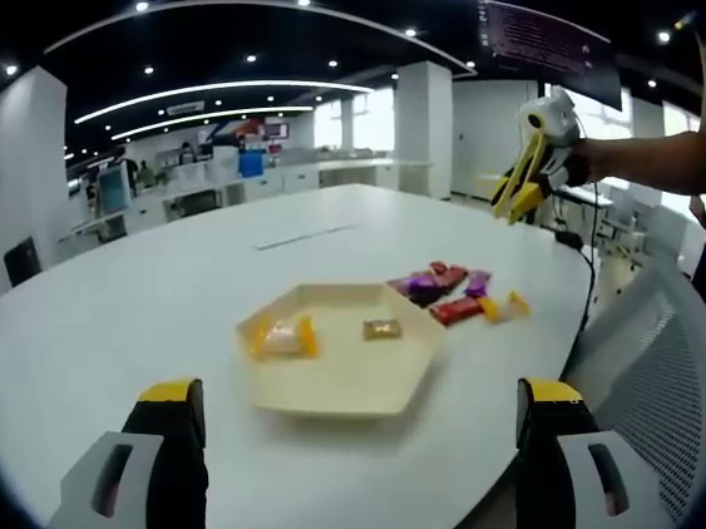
Input: Estimate how far from the lens the orange-wrapped candy at pixel (280, 336) is.
Output: 268 mm
Input: Work out whether the cream hexagonal tray at pixel (339, 375) or the small gold candy at pixel (380, 330) is the more distant one.
Output: the small gold candy
Input: Between the spot at (519, 80) and the spot at (539, 182), which is further from where the shot was taken?
Output: the spot at (519, 80)
Input: What's the z-distance of the spot at (295, 95) from the camera?
Output: 5446 mm
Input: Quick sanity check: the spot at (271, 408) more than 300 mm out from the camera? (Y/N)
Output: N
Input: Estimate the real-world distance between the orange-wrapped candy at pixel (280, 336) and the small gold candy at pixel (380, 330).
Output: 113 mm
